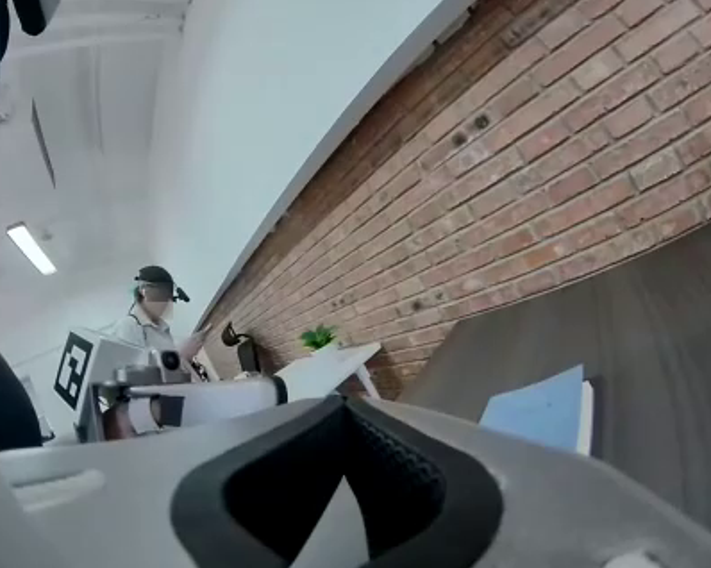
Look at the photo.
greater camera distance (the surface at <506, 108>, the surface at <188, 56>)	the surface at <188, 56>
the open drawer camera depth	not in the image
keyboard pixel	no keyboard in this image
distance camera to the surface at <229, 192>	118 centimetres
